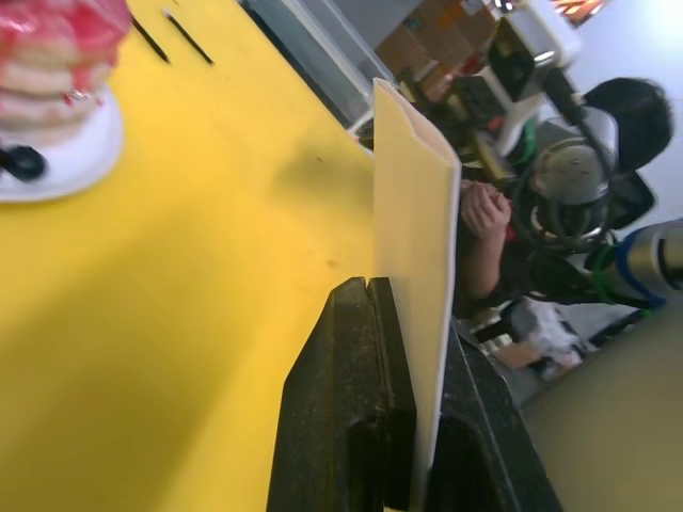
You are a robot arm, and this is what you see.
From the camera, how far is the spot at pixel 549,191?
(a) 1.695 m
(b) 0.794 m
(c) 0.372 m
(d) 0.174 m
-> c
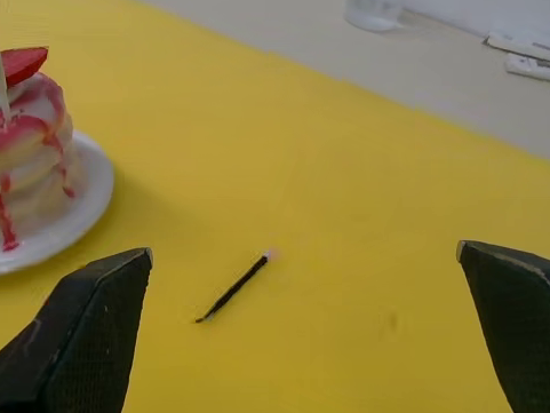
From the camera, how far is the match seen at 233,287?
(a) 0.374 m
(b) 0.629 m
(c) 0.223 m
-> c
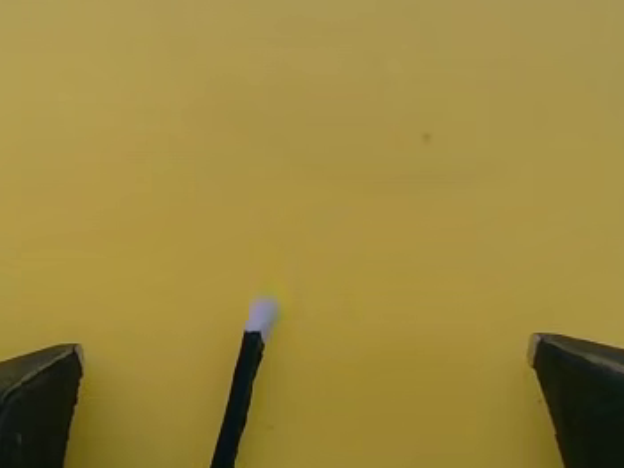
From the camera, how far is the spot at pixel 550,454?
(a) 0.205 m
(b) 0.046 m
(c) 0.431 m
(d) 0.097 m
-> d
